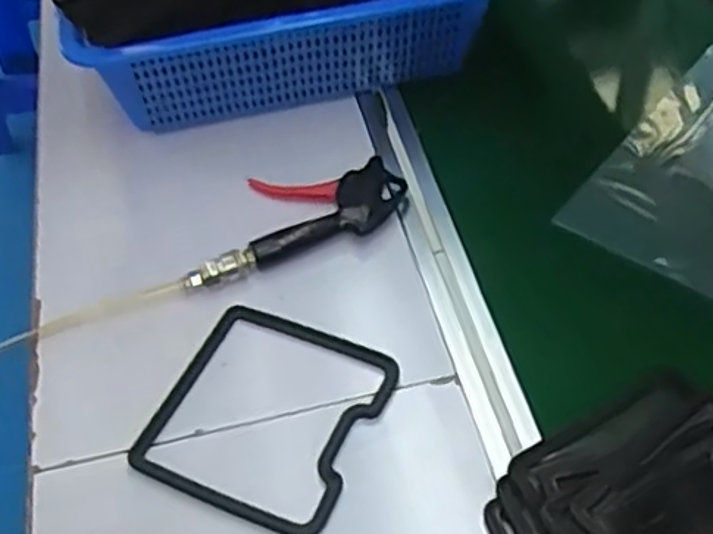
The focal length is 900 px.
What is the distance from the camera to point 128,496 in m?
0.597

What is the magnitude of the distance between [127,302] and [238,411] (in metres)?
0.132

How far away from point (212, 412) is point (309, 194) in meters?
0.205

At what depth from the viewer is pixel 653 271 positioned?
71.4 cm

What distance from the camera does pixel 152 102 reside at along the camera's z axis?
2.521 feet

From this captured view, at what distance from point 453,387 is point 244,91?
34.1cm

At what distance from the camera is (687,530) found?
53.7 cm

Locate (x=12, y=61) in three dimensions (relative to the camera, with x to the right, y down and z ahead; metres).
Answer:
(-0.708, -0.423, 1.840)

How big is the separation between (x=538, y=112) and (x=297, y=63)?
0.779 metres

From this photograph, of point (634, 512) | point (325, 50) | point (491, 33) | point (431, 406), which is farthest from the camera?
point (491, 33)

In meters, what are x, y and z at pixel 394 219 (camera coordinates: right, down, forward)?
(0.031, -0.038, 0.720)

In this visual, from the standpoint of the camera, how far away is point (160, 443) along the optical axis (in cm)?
60.9

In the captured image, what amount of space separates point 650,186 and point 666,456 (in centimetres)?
28.4

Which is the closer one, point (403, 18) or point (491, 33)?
point (403, 18)

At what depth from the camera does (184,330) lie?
2.258ft

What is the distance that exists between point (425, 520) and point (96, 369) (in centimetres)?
28.3

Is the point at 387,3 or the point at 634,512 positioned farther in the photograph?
the point at 387,3

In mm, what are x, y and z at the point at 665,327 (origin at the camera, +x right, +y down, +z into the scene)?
(248, 48, 720)

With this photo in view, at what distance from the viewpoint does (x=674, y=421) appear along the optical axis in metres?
0.562

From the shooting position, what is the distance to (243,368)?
0.644 meters

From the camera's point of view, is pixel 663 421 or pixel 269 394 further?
pixel 269 394

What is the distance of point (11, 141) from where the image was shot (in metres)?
1.782

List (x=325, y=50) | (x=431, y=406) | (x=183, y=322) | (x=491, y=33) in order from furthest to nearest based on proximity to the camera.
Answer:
(x=491, y=33) → (x=325, y=50) → (x=183, y=322) → (x=431, y=406)
